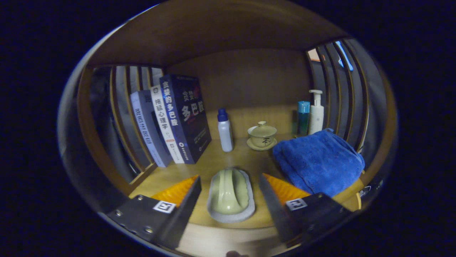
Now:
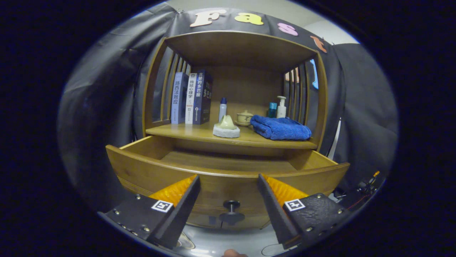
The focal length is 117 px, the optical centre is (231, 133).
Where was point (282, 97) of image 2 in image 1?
[316, 92]
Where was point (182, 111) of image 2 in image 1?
[165, 149]
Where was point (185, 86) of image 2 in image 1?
[153, 110]
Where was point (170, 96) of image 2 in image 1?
[138, 135]
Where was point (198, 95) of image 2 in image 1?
[174, 122]
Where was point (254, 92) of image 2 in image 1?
[268, 86]
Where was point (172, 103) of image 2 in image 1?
[146, 143]
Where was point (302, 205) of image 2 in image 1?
on the gripper
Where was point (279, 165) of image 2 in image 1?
hidden
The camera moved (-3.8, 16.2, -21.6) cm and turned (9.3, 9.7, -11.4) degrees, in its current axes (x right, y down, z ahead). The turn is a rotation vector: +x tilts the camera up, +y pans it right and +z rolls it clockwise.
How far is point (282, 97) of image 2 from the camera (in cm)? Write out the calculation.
Match in image 1: (316, 92)
Lens distortion: too large to triangulate
Depth by eye ≈ 52.3 cm
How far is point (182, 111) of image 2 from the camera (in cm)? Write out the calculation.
Match in image 1: (165, 149)
Lens distortion: too large to triangulate
Depth by eye ≈ 47.4 cm
